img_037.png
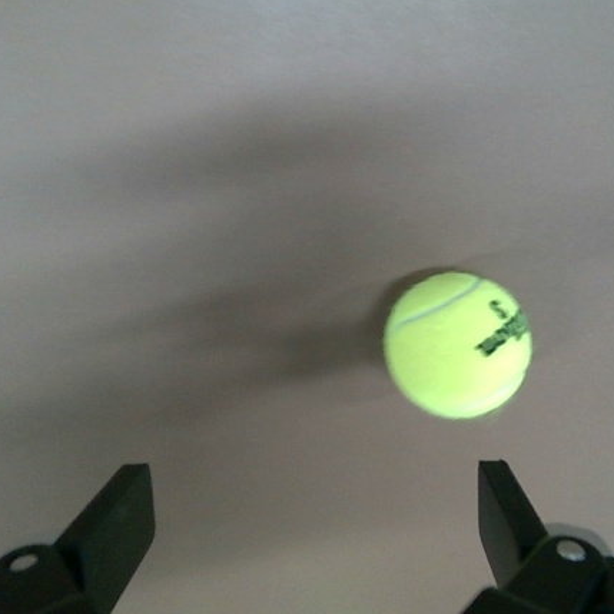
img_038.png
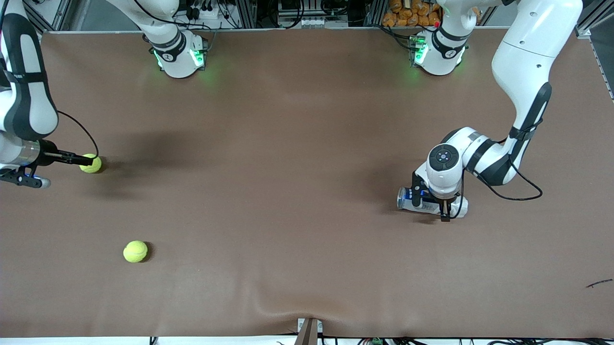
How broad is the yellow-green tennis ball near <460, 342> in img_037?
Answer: 0.071m
